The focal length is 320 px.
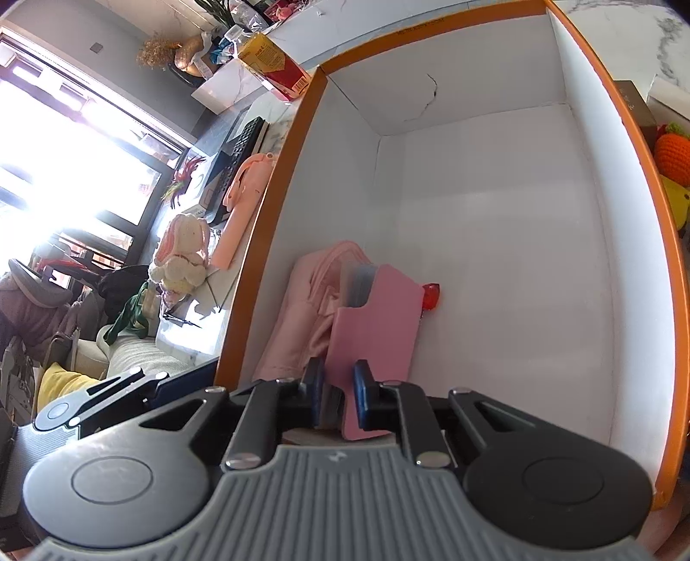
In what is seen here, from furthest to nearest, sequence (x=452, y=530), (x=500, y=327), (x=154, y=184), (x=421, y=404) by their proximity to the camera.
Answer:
(x=154, y=184) > (x=500, y=327) > (x=421, y=404) > (x=452, y=530)

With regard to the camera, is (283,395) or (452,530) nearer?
(452,530)

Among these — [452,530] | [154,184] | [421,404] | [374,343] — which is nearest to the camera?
[452,530]

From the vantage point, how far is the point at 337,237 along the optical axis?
0.848ft

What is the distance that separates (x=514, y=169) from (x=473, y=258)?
0.284 ft

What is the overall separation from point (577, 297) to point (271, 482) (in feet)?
0.679

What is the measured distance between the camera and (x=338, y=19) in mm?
1296

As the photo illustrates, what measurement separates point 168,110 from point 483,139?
2.709m

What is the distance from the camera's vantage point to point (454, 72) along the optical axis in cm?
21.7

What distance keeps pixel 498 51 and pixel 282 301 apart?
0.258 metres

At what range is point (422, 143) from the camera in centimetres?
28.9

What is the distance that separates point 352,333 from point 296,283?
0.197ft

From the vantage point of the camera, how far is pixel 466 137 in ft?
0.854

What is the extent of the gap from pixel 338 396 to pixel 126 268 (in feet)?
3.783

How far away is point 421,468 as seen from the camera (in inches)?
2.10

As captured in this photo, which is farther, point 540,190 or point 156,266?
point 156,266

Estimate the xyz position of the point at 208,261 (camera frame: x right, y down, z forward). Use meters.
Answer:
(-0.199, -0.045, 0.454)

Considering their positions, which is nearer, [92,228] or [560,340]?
[560,340]

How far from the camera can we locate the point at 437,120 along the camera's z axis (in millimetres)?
277

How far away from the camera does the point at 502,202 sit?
22.4 centimetres

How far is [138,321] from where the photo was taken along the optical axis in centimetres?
80.3

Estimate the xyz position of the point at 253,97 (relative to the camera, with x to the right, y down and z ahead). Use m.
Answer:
(-0.608, -1.346, 1.894)

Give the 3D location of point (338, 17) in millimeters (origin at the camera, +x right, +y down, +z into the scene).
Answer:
(-19, -1484, 1281)
